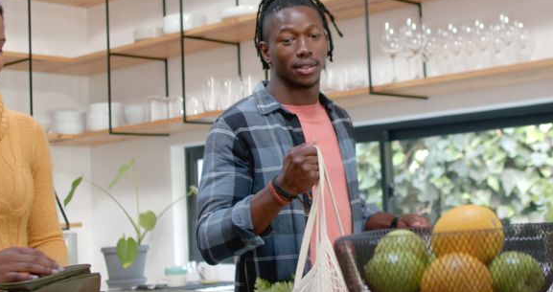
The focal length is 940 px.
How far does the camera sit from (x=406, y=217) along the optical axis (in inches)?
67.4

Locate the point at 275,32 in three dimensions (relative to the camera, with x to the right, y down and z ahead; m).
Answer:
(0.00, -0.25, 2.08)

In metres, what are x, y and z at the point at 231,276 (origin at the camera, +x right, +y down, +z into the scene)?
(-0.20, 0.58, 4.21)

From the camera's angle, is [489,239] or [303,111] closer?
[489,239]

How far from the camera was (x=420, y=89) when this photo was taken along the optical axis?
3.28 m

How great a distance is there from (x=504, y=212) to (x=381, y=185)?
1.87ft

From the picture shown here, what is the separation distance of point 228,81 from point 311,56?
1755 millimetres

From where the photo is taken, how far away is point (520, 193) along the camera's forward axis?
3354mm

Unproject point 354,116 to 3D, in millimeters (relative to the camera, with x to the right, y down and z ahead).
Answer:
(309, -118, 3734)

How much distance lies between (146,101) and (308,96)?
2.56m

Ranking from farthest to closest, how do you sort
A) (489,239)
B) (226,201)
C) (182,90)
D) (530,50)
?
(182,90) → (530,50) → (226,201) → (489,239)

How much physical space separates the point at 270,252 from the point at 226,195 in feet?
0.51

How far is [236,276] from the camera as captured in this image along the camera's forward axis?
2.05m

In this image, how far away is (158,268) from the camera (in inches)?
178

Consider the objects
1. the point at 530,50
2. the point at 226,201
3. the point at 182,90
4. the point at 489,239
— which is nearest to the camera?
the point at 489,239

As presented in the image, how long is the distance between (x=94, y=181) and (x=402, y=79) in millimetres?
2037

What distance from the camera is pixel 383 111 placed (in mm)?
3631

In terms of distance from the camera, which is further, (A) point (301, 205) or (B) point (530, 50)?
(B) point (530, 50)

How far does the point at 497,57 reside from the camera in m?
3.10

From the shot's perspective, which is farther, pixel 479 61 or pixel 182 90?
pixel 182 90

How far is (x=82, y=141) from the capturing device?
4.66 m

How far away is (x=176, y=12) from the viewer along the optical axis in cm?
449

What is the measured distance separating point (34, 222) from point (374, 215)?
687mm
